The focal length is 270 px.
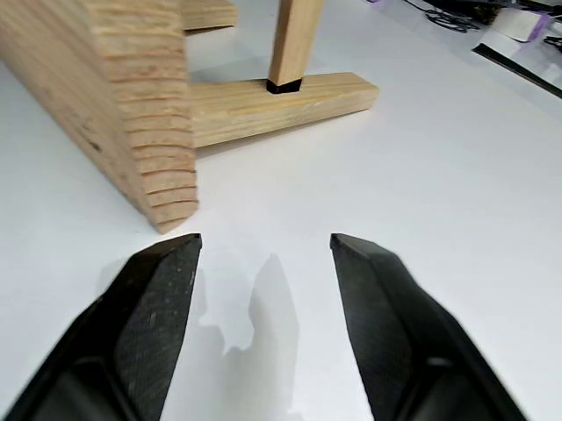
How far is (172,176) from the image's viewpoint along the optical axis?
127 mm

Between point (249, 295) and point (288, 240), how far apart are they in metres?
0.039

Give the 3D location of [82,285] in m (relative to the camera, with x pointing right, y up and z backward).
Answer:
(-0.087, -0.027, -0.121)

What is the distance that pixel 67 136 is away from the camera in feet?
0.563

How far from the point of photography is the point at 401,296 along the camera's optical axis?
0.062 metres

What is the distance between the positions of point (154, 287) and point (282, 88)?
18.0 centimetres

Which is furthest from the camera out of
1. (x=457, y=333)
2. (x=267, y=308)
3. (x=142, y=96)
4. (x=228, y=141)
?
(x=228, y=141)

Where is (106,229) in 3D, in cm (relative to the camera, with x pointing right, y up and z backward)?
(-8.8, -0.2, -13.8)

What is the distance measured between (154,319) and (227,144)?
15.3cm

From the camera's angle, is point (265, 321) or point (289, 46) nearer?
point (265, 321)

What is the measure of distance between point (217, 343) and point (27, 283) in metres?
0.088

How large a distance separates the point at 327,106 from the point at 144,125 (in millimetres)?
162

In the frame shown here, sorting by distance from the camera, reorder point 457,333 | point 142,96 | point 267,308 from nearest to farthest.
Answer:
point 457,333 < point 142,96 < point 267,308

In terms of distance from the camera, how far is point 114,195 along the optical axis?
0.500 feet

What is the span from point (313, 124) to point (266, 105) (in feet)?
0.177

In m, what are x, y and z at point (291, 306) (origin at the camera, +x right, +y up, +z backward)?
(0.008, -0.040, -0.132)

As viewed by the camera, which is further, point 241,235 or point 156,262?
point 241,235

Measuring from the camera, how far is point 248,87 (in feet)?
0.645

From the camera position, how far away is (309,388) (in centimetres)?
11.4

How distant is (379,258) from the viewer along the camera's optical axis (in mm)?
73

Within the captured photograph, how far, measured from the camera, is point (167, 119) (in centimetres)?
10.6

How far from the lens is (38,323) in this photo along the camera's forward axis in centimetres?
10.9

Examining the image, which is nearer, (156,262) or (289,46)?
(156,262)
